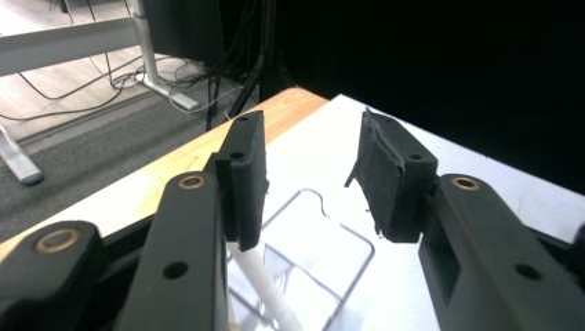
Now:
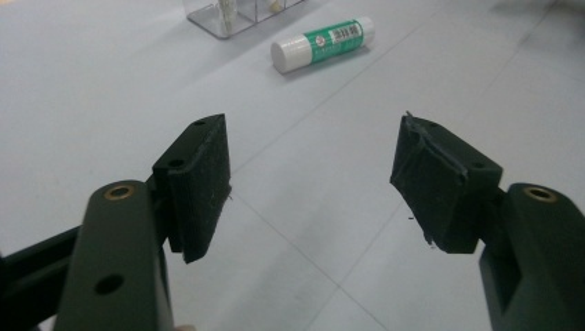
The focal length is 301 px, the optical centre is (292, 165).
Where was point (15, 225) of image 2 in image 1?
out of view
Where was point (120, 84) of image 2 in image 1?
out of view
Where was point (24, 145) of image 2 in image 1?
out of view
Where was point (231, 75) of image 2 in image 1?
out of view
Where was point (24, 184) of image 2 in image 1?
out of view
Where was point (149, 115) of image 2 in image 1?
out of view
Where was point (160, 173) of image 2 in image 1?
on the gripper
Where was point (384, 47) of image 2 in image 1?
out of view
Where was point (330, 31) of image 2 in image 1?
out of view
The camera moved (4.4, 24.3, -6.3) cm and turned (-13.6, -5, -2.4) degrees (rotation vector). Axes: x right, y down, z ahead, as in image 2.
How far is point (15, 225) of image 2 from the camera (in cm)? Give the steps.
Same point in image 1: out of view, so can't triangulate
Depth ≈ 16.5 cm
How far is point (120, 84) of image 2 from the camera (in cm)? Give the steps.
Same point in image 1: out of view, so can't triangulate
Depth ≈ 23.4 cm
